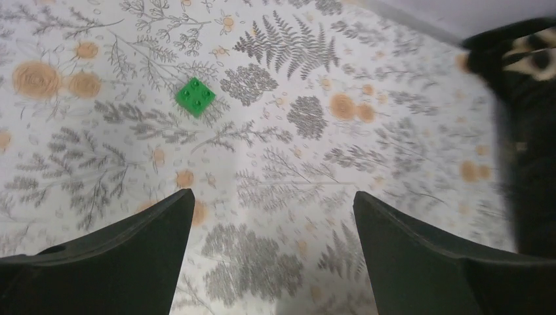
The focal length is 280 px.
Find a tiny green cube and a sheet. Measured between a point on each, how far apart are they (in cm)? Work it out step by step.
Tiny green cube: pixel (195, 96), depth: about 31.7 cm
Sheet: pixel (348, 111), depth: about 41.1 cm
Offset in the image plane: about 19.5 cm
Depth offset = 41.1 - 31.7 = 9.4 cm
Total distance = sqrt(offset in the image plane^2 + depth offset^2) = sqrt(19.5^2 + 9.4^2) = 21.6 cm
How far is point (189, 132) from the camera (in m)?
0.327
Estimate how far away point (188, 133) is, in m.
0.327
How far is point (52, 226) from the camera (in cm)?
26.9
